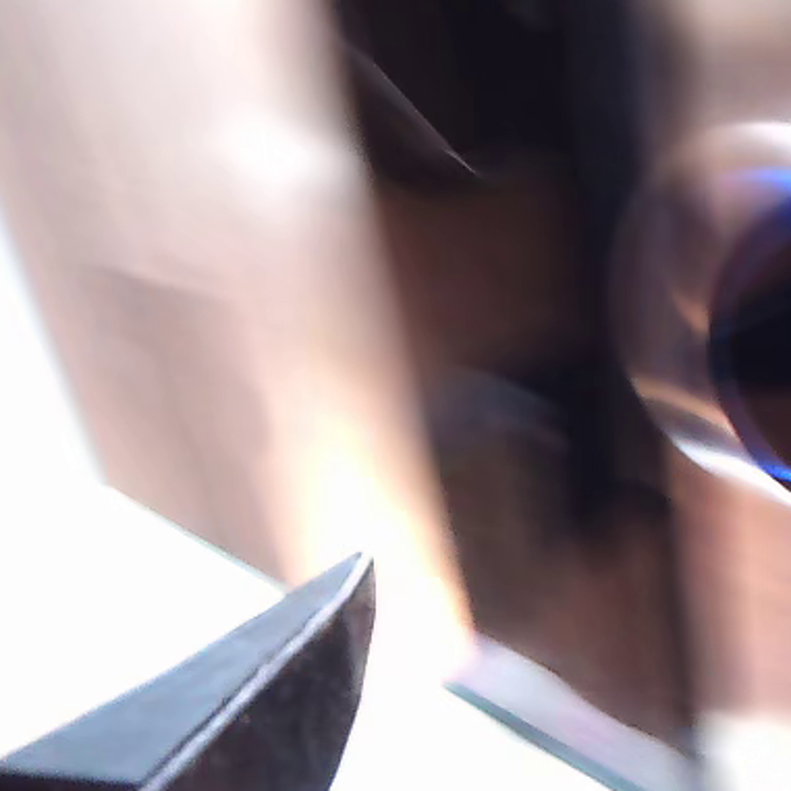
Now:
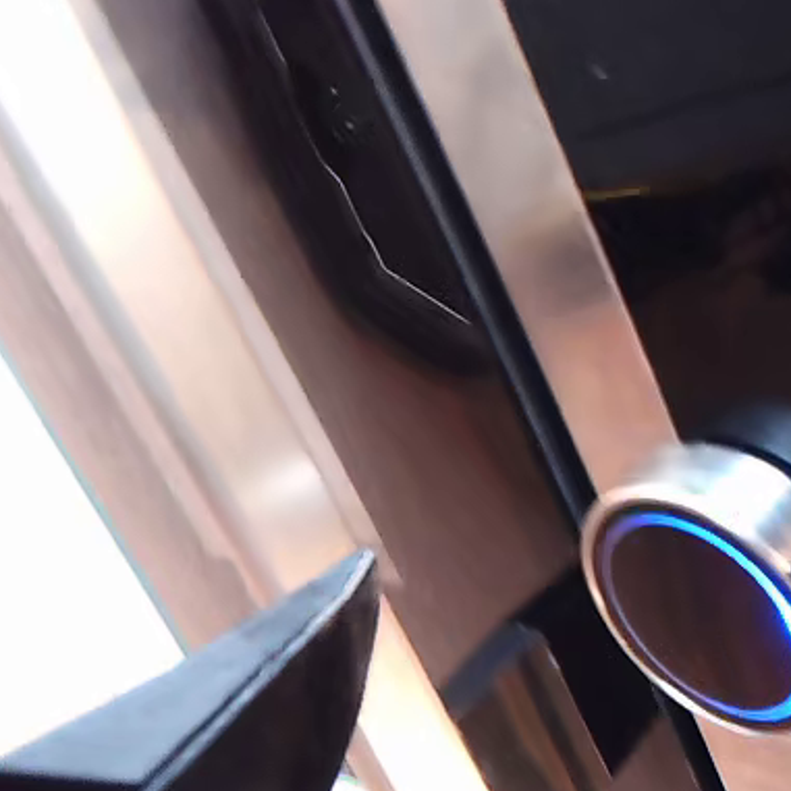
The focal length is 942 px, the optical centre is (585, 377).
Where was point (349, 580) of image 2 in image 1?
on the gripper
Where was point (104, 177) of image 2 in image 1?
out of view
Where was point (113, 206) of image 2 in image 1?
out of view
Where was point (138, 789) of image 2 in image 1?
on the gripper
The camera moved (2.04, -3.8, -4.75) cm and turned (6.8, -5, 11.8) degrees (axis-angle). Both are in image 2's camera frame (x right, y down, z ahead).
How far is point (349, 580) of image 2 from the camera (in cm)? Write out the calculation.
Same point in image 1: it moves with the camera, so can't triangulate
Estimated depth: about 11.8 cm
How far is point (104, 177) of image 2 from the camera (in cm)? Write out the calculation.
Same point in image 1: out of view, so can't triangulate
Estimated depth: about 16.5 cm
